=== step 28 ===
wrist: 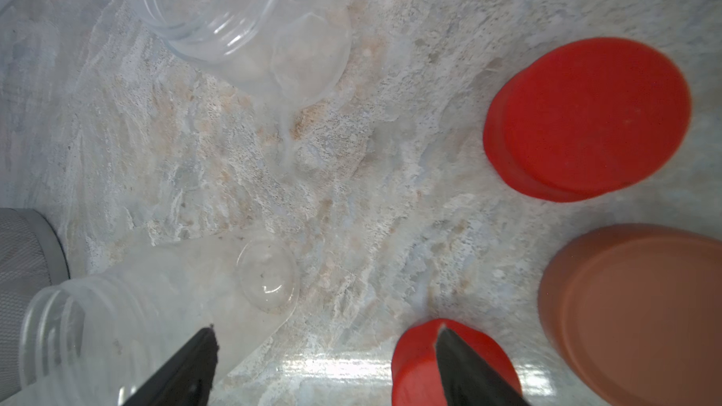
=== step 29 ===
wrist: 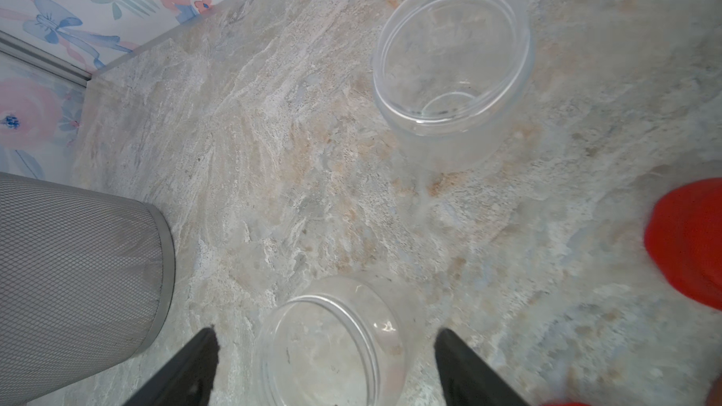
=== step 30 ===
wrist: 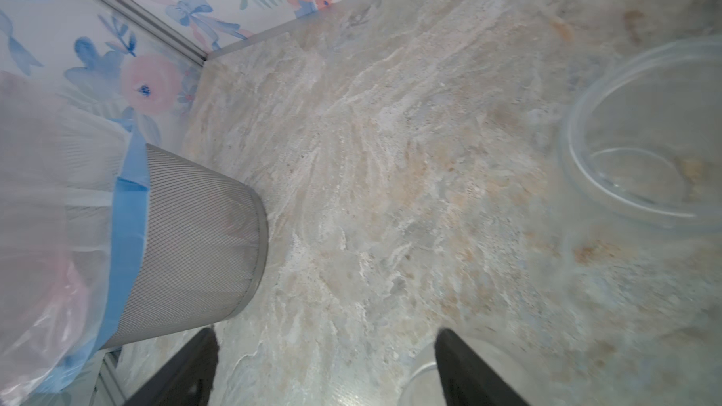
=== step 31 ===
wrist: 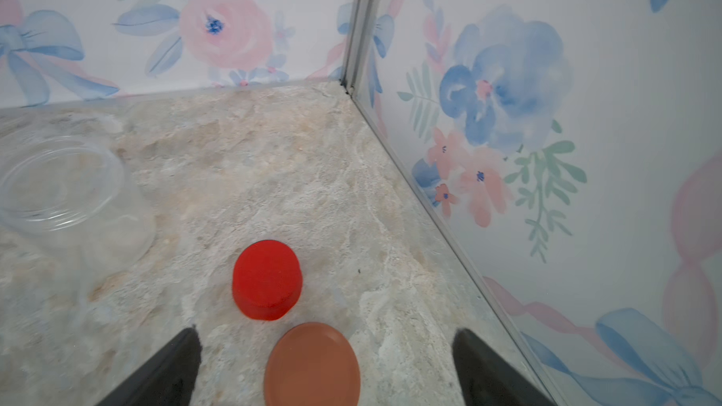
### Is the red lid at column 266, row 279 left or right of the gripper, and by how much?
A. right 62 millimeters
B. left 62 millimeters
B

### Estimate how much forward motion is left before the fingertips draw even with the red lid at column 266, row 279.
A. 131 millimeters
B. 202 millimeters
A

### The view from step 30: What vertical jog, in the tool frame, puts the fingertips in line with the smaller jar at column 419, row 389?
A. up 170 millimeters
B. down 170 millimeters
B

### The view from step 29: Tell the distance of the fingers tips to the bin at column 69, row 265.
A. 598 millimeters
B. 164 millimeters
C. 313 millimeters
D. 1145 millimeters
C

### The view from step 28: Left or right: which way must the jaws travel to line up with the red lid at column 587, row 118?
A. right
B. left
A

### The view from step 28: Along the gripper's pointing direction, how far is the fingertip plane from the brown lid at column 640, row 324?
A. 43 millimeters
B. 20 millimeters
B

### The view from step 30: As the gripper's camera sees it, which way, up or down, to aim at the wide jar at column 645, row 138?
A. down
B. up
B

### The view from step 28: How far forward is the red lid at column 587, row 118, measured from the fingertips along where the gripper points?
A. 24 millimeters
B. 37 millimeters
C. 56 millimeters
C

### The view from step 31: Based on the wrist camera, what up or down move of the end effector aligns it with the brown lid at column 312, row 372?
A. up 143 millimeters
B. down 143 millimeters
B

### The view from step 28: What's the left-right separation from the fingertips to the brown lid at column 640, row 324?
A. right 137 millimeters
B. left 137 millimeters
A

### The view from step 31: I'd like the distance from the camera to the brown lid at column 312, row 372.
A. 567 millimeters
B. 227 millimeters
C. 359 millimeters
B

